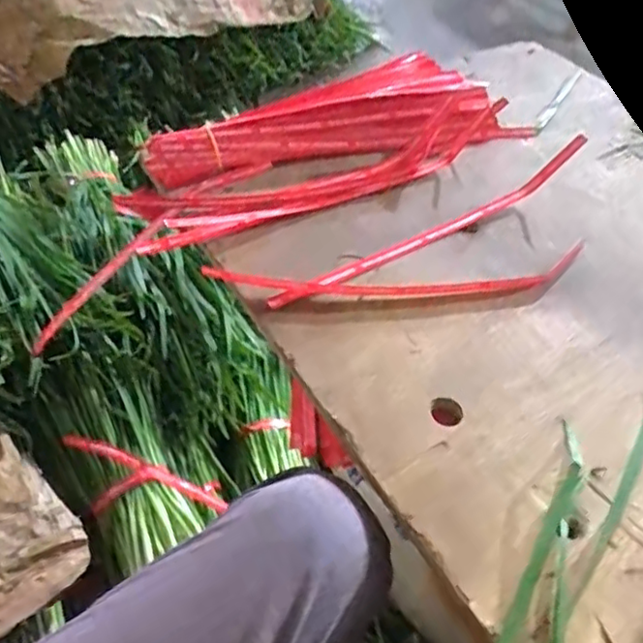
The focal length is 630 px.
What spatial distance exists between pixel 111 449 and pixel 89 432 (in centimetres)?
4.0

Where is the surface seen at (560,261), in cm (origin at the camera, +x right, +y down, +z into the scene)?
(19.3, -4.8, 50.8)

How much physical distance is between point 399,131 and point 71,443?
1.503ft

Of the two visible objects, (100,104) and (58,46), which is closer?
(58,46)

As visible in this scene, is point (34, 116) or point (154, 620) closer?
point (154, 620)

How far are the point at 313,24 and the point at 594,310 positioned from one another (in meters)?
1.031

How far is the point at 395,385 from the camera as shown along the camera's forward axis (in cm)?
43.4

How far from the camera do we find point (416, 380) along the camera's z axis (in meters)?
0.436

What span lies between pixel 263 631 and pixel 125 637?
7.4 centimetres

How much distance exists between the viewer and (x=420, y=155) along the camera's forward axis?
581 millimetres

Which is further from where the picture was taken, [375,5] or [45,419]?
[375,5]

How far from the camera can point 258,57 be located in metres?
1.202

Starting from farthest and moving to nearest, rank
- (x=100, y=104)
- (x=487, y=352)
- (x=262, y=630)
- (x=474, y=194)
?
1. (x=100, y=104)
2. (x=474, y=194)
3. (x=487, y=352)
4. (x=262, y=630)

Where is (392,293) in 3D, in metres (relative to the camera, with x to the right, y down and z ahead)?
(0.055, -0.021, 0.482)

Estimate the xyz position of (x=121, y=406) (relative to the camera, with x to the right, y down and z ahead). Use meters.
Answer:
(-0.224, 0.095, 0.706)

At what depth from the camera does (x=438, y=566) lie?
360 mm

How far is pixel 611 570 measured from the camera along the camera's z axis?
14.13 inches

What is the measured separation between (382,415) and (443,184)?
24.8 cm

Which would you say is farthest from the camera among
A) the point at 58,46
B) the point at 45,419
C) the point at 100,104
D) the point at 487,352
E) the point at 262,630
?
the point at 100,104

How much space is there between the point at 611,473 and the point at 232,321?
1.509ft

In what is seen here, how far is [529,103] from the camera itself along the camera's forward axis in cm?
69.7

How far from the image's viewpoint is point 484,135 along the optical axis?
60.9 centimetres

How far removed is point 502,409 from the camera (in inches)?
16.61
